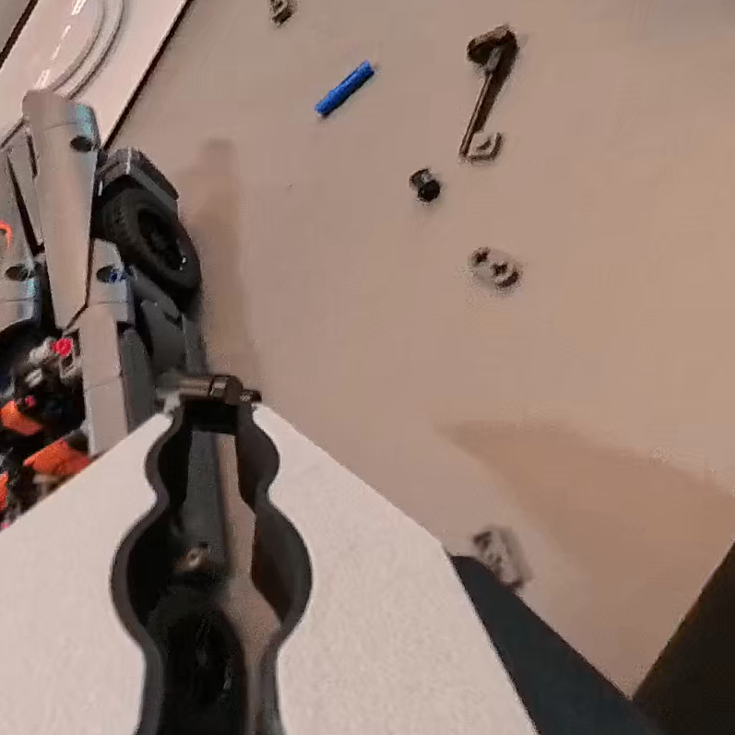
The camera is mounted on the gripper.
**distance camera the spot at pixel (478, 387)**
It's 218mm away.

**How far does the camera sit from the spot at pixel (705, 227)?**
It's roughly 211mm from the lens.

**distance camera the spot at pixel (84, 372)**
Looks like 223mm.

